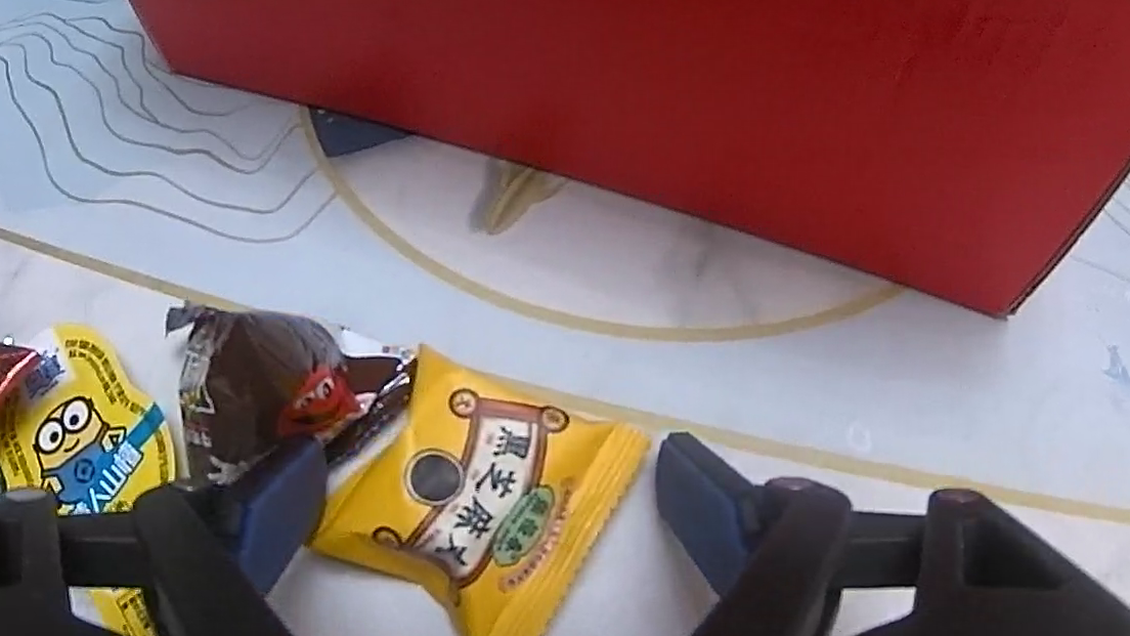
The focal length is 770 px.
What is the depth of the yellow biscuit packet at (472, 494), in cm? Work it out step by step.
Actual size ≈ 4.5 cm
Edge pixels: (387, 446), (583, 558)
Apparent size = √((583 − 387)² + (558 − 446)²) = 226 px
Depth = focal length × actual size / apparent size = 770 × 4.5 / 226 = 15.3 cm
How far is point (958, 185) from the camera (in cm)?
14.0
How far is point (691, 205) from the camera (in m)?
0.194
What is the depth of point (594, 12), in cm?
14.7
